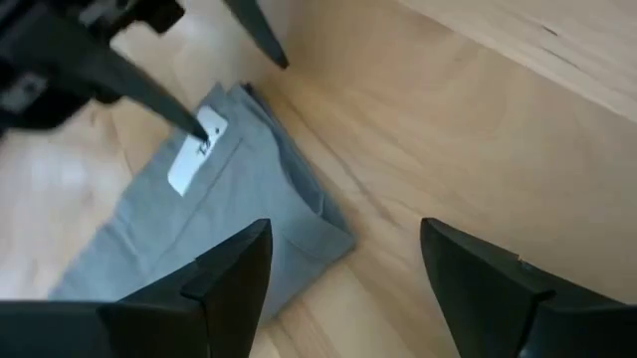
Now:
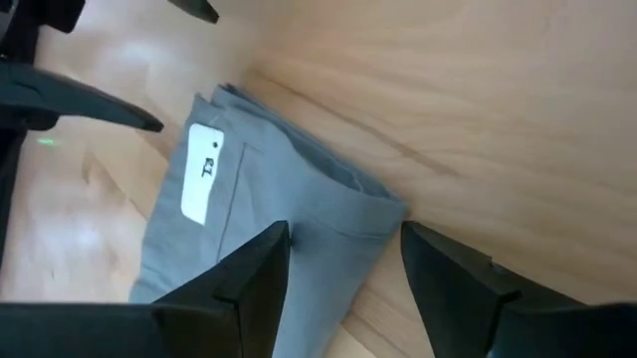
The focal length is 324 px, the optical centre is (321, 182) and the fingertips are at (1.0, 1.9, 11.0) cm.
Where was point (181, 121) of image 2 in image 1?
[196, 99]
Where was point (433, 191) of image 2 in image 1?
[375, 231]
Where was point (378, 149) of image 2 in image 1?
[343, 181]
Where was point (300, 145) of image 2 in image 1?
[286, 157]
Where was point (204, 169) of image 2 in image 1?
[200, 148]
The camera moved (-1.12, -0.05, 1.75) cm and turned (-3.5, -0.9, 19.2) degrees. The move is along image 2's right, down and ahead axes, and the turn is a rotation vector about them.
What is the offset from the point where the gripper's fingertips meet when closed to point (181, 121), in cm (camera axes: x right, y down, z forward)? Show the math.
In image 1: (196, 99)
Lens distortion: small
Corrected for the turn = (196, 99) rotated by (3.5, 0.9, -19.2) degrees = (176, 124)
Parallax in x = 176 − 181 = -5 px, too small to triangulate
Estimated depth ≈ 18.6 cm
Right of the camera = (x − centre x) × depth ÷ focal length = (181 − 321) × 18.6 ÷ 324 = -8.0 cm
Down from the camera = (y − centre y) × depth ÷ focal length = (121 − 182) × 18.6 ÷ 324 = -3.5 cm
From the fingertips = (right, down, depth) − fingertips = (-8.0, -3.5, 18.6) − (1.0, 1.9, 11.0) = (-9.0, -5.4, 7.6) cm
Is that point where the fingertips would close? no
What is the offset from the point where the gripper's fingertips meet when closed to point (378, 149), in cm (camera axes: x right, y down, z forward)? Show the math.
In image 1: (343, 181)
Lens distortion: small
Corrected for the turn = (343, 181) rotated by (3.5, 0.9, -19.2) degrees = (343, 153)
Parallax in x = 343 − 378 = -35 px
Pixels from centre = 343 − 321 = 22 px
Depth = (focal length × move right − pixels from centre × move ahead) ÷ parallax = (324 × (-1.12) − 22 × 1.75) ÷ (-35) = (-362.88 − 38.5) ÷ (-35) = -401.38 ÷ (-35) = 11.5 cm
Right of the camera = (x − centre x) × depth ÷ focal length = (378 − 321) × 11.5 ÷ 324 = 2.0 cm
Down from the camera = (y − centre y) × depth ÷ focal length = (149 − 182) × 11.5 ÷ 324 = -1.2 cm
From the fingertips = (right, down, depth) − fingertips = (2.0, -1.2, 11.5) − (1.0, 1.9, 11.0) = (1.0, -3.1, 0.5) cm
Is that point where the fingertips would close? no
